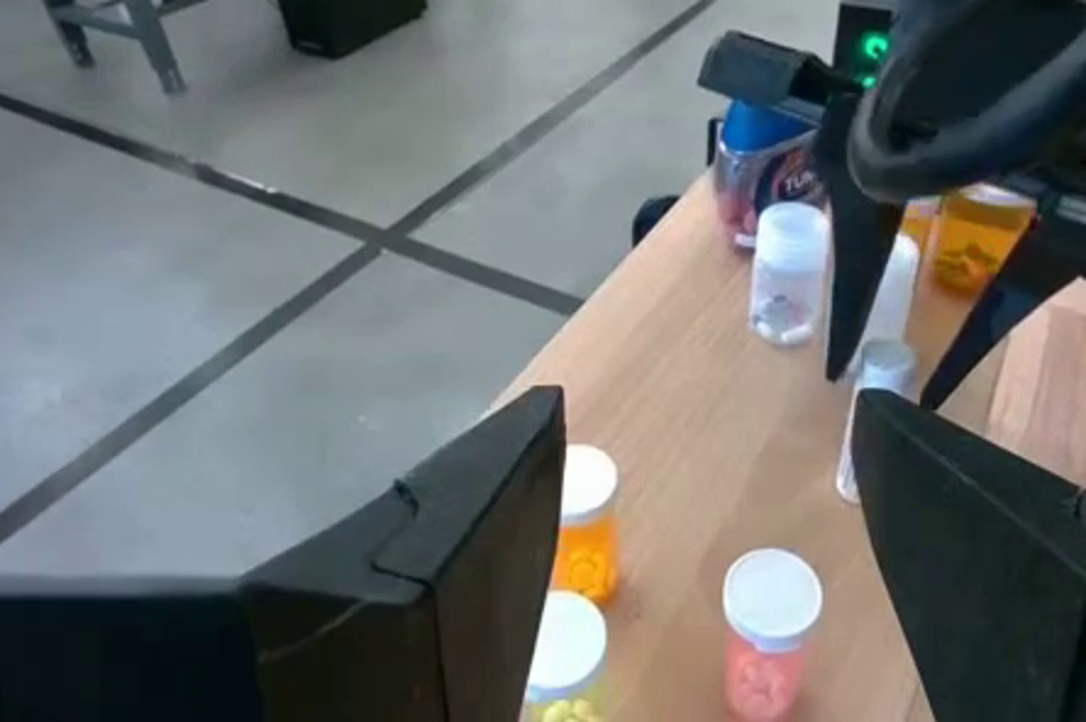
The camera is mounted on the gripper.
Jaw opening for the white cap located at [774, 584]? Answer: It's about 0.026 m across.
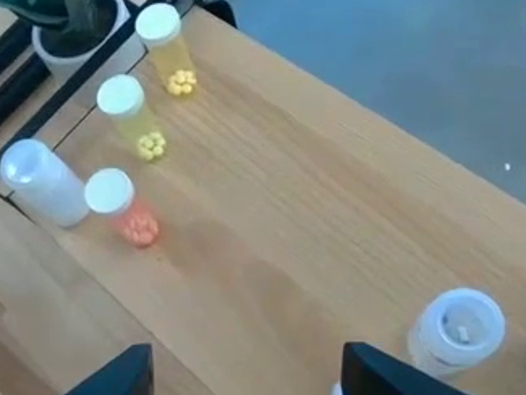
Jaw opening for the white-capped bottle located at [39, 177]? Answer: It's about 0.034 m across.
